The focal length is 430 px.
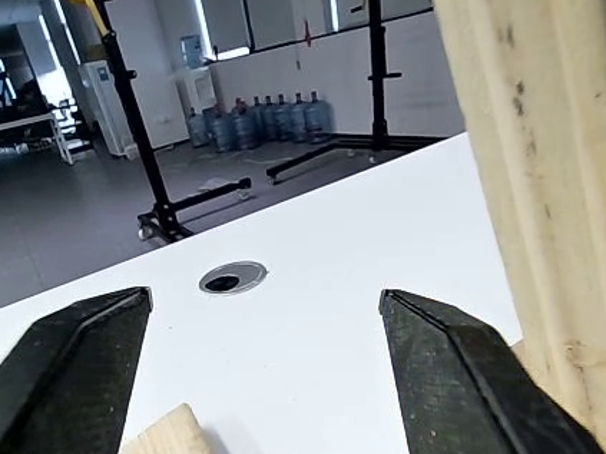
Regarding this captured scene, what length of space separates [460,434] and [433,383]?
0.011m

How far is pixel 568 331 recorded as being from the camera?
12.7cm

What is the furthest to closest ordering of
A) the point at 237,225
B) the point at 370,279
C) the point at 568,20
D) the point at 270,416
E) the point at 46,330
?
the point at 237,225
the point at 370,279
the point at 270,416
the point at 568,20
the point at 46,330

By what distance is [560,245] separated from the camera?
11.6cm

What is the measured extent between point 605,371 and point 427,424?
0.271ft

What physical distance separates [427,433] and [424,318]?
1.9 cm

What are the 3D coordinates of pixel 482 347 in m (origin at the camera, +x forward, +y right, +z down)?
(0.067, 0.027, 0.018)

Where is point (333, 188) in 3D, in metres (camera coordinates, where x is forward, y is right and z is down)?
(0.533, 0.035, -0.046)

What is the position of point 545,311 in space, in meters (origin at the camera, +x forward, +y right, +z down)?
(0.129, 0.070, 0.025)

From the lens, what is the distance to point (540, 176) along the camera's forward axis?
110mm

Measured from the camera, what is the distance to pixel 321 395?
221mm

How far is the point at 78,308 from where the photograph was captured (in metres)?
0.075

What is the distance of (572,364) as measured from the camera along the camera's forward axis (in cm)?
13.1

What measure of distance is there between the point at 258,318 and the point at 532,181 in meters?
0.217

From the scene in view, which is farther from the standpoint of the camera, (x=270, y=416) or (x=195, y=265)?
(x=195, y=265)

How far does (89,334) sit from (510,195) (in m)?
0.106

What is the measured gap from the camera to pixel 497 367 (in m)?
0.063

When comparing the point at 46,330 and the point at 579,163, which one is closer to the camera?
the point at 46,330

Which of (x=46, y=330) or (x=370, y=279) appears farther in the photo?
(x=370, y=279)

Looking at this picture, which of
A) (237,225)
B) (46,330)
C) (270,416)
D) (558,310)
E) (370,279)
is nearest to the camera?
(46,330)

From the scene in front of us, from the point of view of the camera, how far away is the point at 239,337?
0.279 metres

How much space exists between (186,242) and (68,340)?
1.283 feet

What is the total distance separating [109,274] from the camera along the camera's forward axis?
0.402 metres
